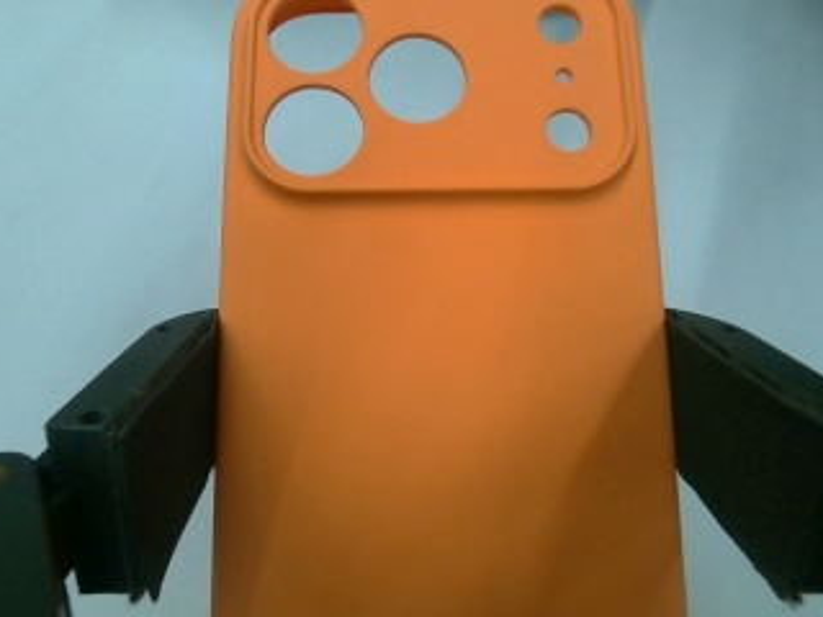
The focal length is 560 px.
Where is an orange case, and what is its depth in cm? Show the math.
Pixel: (446, 464)
Opposite edges: (222, 308), (662, 308)
Size in the image = 662 - 222 = 440 px
True size ≈ 6.7 cm
Depth = focal length * true size / size in the image = 560 * 6.7 / 440 = 8.5 cm
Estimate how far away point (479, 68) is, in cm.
8.9
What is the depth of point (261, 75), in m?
0.089
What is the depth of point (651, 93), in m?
0.241
